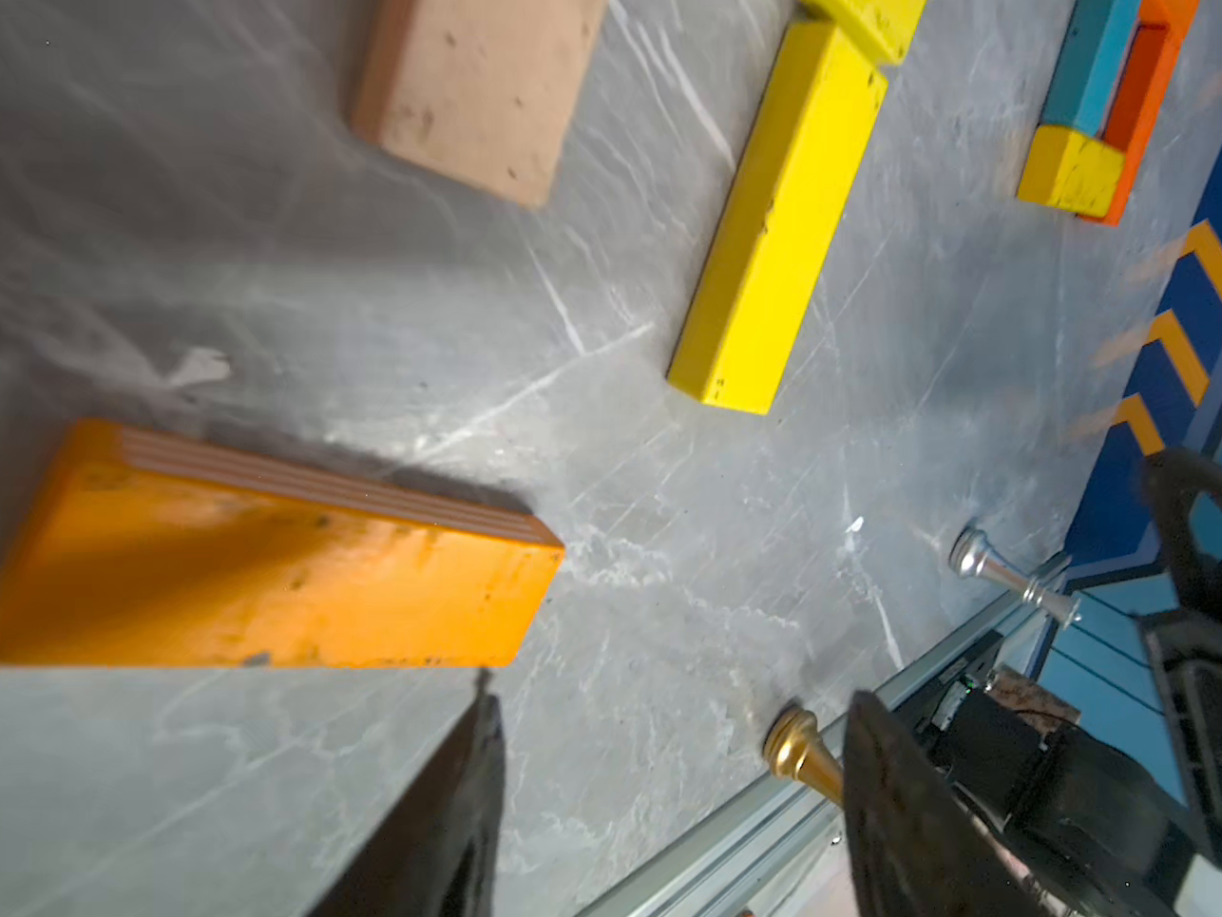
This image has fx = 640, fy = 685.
Teleop here, how wide is the orange block seen at (190,553) so I can set the jaws? In centimetres, please. Reply in plain English. Roughly 3.2 cm.
Depth estimate for the orange block seen at (190,553), please. In centimetres, please. Reply in plain English. The camera is 9.3 cm from the orange block seen at (190,553).
